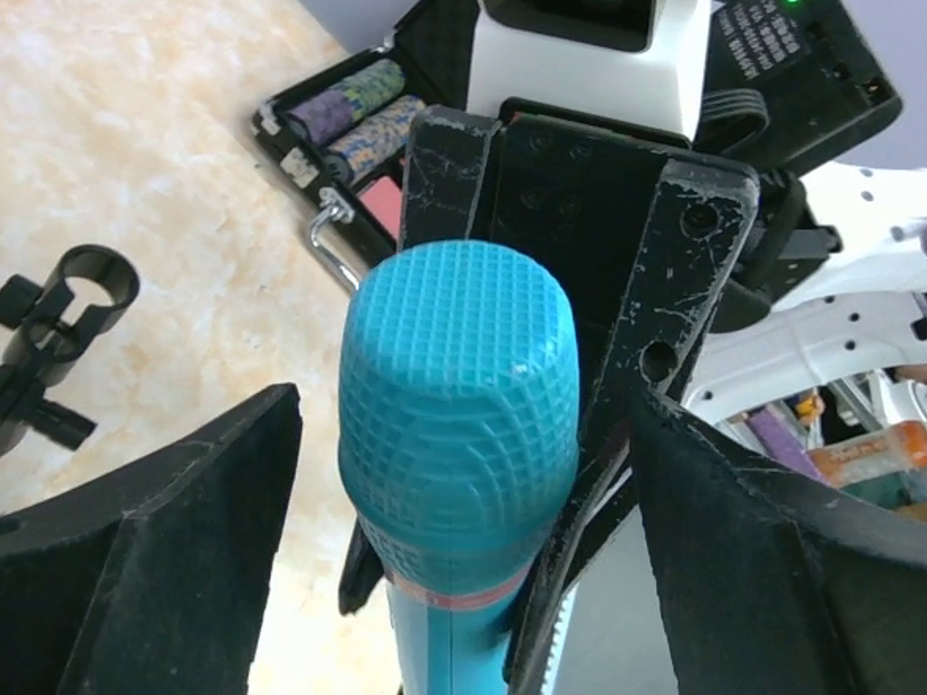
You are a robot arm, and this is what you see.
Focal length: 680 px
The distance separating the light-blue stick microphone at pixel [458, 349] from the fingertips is 5.0 centimeters.
